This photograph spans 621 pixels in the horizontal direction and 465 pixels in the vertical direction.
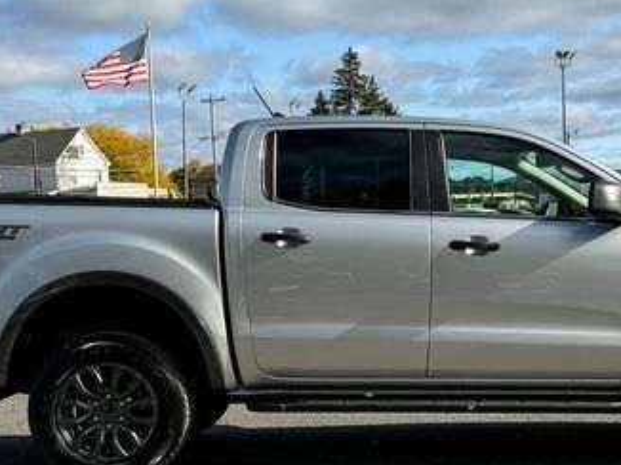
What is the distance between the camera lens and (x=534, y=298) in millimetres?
5777

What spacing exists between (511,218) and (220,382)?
1.82 meters

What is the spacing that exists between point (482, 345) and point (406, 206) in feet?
2.85

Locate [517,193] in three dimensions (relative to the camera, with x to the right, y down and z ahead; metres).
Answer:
(1.15, -0.22, 5.99)

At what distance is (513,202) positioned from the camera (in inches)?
235

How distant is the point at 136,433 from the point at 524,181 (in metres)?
2.54

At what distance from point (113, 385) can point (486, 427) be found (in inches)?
109

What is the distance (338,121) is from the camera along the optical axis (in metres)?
6.17

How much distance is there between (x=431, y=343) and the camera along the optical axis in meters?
5.79

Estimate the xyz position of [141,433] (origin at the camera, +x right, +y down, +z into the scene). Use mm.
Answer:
(-915, 1091, 5881)

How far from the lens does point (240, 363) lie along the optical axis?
19.3 feet

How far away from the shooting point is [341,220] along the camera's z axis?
19.3ft

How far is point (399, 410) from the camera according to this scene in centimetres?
574

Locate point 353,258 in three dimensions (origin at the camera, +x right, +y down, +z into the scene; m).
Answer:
(0.23, 0.14, 5.80)

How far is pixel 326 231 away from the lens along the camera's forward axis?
5.85m

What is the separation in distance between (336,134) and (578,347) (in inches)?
70.4

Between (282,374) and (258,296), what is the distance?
456 millimetres

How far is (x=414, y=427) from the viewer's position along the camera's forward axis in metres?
7.44
